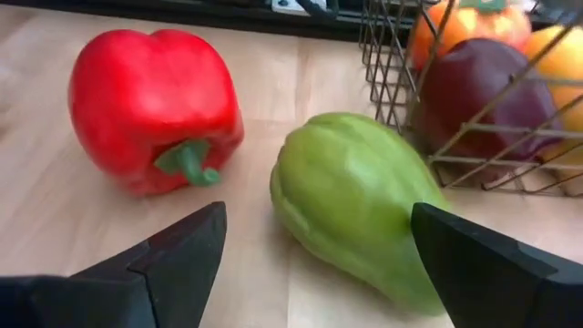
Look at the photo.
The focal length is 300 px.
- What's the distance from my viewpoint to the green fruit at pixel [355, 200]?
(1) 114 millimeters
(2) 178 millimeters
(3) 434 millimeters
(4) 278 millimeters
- (1)
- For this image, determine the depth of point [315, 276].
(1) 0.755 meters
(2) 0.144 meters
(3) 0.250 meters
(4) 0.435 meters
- (2)
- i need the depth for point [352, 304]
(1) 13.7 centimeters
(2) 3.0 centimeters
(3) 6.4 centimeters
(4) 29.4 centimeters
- (1)
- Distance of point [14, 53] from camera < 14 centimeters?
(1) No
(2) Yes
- (1)
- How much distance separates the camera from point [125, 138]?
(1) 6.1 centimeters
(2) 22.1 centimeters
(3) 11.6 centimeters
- (3)
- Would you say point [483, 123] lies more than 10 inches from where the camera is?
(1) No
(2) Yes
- (1)
